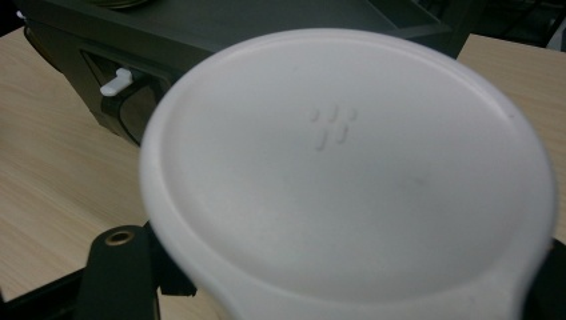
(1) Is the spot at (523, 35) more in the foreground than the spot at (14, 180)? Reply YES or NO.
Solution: NO
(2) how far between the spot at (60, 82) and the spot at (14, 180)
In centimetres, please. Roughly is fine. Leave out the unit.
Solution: 17
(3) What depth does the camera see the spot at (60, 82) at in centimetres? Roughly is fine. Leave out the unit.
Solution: 40
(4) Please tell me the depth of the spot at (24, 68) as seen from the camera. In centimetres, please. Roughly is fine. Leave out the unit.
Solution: 42
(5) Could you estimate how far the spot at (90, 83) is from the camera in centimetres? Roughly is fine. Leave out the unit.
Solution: 26
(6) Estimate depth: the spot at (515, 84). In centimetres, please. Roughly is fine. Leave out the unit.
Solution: 41
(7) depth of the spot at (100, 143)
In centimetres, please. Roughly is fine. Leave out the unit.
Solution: 33
